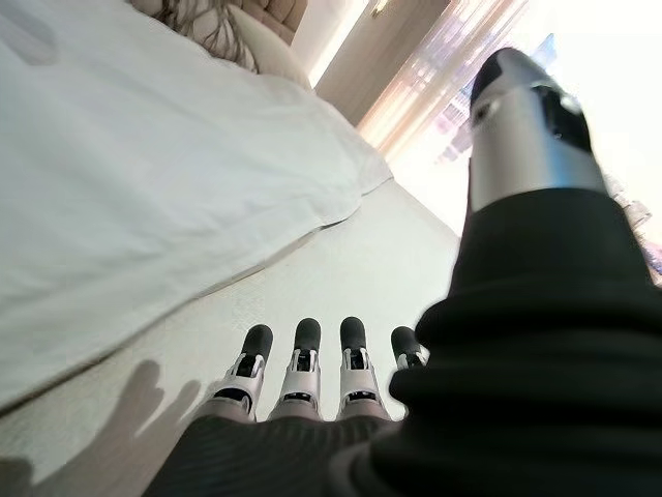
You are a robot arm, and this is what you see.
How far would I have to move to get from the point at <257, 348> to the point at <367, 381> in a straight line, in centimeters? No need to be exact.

4 cm

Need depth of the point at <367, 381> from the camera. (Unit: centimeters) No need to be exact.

10 cm

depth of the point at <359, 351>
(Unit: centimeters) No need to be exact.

12 cm

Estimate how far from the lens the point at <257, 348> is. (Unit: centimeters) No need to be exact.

12 cm

